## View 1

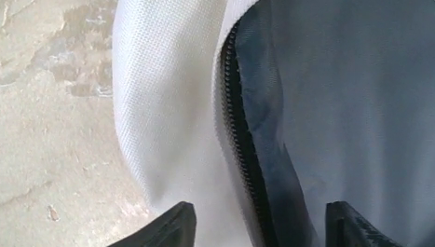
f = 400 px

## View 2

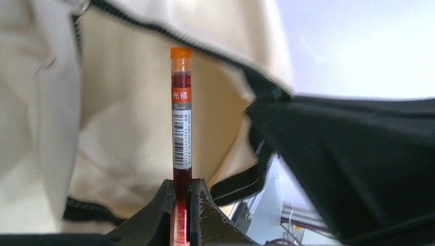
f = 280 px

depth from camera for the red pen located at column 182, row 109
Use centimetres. The red pen located at column 182, row 109 sits about 12.7 cm away.
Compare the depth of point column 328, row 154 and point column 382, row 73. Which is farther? Point column 382, row 73, it's more distant.
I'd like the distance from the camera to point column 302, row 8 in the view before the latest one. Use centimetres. 22.7 cm or so.
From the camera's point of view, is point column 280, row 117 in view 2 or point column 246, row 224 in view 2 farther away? Point column 246, row 224 in view 2, it's more distant.
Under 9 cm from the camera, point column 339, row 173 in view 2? No.
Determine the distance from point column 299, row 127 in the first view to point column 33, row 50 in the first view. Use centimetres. About 15.1 cm.
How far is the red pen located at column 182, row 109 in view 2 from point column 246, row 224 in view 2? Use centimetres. roughly 49.5 cm
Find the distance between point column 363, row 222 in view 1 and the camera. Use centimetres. The depth is 11.4 cm.
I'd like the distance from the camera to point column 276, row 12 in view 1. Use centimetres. 22.7 cm, roughly.
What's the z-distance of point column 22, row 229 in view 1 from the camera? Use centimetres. Roughly 23.4 cm.
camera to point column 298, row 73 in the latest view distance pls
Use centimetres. It's roughly 56.3 cm from the lens.
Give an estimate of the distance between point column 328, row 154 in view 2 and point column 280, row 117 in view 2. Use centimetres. That's roughly 2.8 cm.
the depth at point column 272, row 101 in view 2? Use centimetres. 13.8 cm or so.
